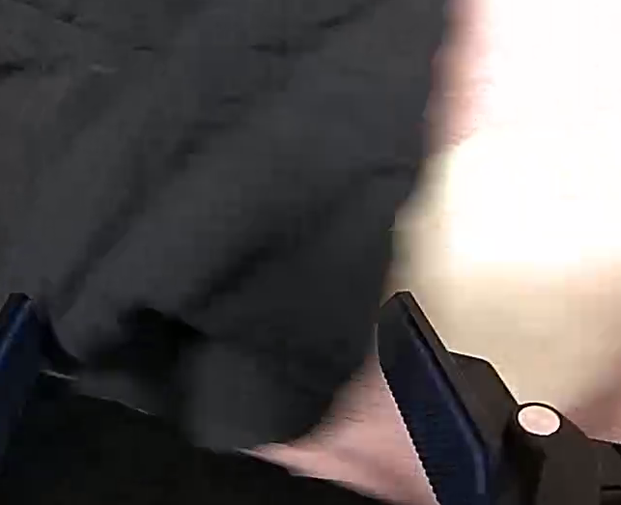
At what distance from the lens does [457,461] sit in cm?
8.1

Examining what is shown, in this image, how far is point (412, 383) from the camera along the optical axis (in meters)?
0.099

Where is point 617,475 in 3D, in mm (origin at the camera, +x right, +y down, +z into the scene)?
(45, 33, 74)

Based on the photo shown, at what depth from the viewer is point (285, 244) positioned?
163 mm

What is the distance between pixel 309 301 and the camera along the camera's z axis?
0.166 m

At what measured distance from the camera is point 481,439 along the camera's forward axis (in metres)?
0.078

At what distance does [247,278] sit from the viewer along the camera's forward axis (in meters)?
0.164

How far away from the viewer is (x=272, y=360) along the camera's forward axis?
0.552 feet

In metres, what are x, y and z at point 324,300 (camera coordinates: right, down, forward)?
(0.004, 0.013, 0.166)

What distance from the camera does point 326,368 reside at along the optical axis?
17.2cm

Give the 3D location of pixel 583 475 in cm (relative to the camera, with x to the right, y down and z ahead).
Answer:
(3.6, 3.0, 6.8)

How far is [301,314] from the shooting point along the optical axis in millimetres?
167
